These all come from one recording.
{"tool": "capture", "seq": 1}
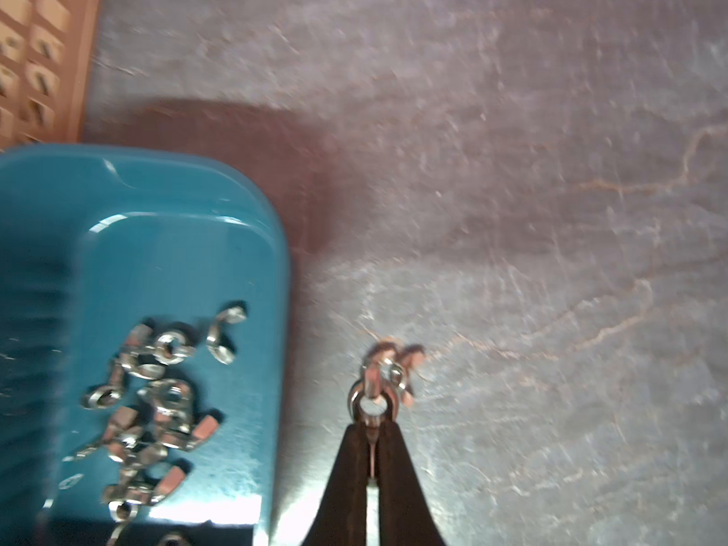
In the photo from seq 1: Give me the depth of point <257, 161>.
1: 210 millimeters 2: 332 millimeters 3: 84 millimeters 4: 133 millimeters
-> 1
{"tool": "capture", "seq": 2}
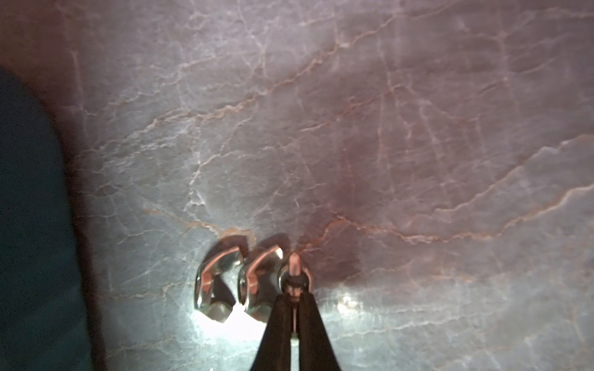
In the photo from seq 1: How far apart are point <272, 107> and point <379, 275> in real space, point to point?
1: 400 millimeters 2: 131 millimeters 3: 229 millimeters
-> 2
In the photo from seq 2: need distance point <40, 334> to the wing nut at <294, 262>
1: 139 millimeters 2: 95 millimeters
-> 2
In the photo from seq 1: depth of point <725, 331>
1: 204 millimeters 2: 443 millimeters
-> 1
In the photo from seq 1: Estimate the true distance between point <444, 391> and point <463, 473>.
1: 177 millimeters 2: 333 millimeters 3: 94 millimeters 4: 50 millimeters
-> 4
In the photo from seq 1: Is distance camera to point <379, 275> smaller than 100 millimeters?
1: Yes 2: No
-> 2
